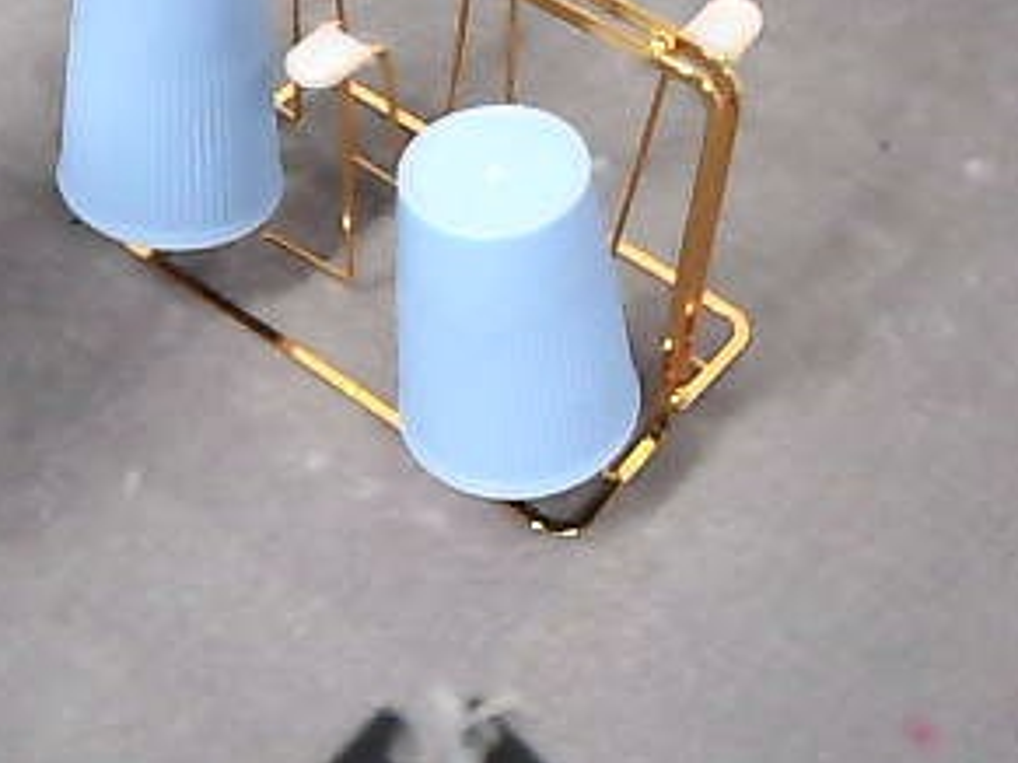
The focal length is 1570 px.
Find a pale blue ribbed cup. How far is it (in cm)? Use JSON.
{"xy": [166, 166], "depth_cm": 51.1}
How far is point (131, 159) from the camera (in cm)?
51.1
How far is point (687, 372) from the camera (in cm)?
58.9
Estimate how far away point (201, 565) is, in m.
0.535
